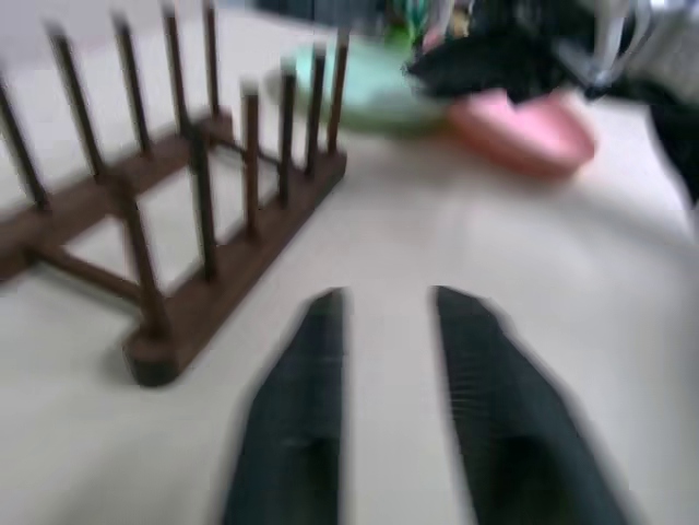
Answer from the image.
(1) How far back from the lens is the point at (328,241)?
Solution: It's 273 mm away.
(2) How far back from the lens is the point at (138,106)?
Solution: It's 267 mm away.
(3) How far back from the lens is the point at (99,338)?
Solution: It's 193 mm away.
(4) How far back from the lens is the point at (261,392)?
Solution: It's 71 mm away.
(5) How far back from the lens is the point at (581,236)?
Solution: It's 321 mm away.
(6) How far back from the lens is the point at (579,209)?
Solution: It's 354 mm away.
